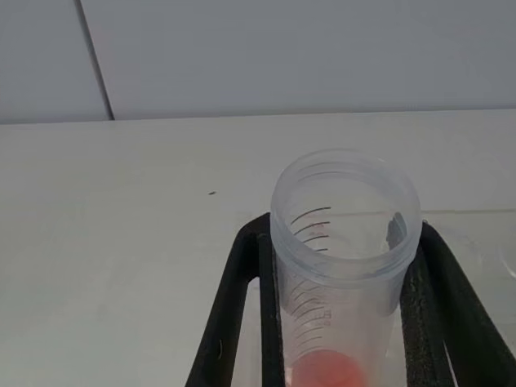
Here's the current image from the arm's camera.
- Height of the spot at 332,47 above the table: 4.6 centimeters
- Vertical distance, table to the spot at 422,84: 1.9 centimeters
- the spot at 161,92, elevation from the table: 2.0 centimeters
